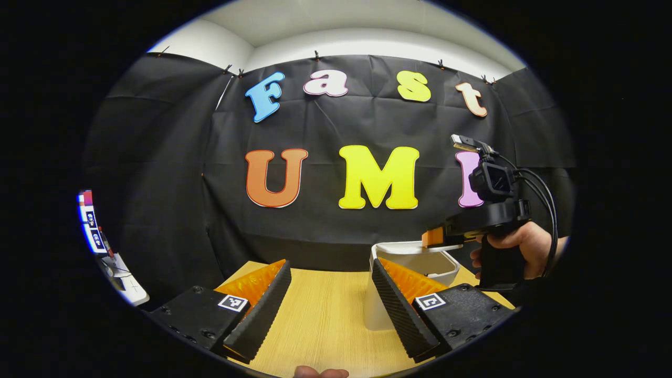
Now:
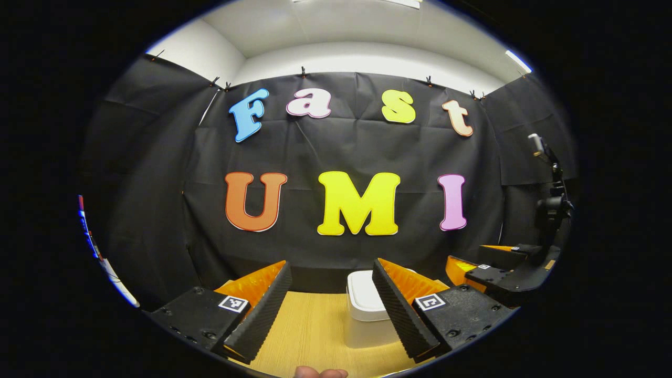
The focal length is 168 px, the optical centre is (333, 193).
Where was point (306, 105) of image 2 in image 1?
[323, 85]
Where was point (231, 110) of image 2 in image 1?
[247, 93]
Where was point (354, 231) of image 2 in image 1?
[375, 204]
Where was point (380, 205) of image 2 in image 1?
[400, 178]
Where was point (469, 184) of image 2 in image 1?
[486, 162]
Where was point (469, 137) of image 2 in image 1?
[484, 118]
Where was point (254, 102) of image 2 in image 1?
[270, 85]
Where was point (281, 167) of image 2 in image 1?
[301, 143]
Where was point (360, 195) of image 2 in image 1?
[380, 168]
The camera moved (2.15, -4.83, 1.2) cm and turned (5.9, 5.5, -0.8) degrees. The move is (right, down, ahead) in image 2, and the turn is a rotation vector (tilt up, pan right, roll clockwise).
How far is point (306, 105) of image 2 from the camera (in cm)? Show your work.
Same point in image 1: (323, 85)
Lens distortion: too large to triangulate
Estimated depth ≈ 70.9 cm
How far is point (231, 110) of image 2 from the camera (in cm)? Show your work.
Same point in image 1: (247, 93)
Lens distortion: too large to triangulate
Estimated depth ≈ 66.3 cm
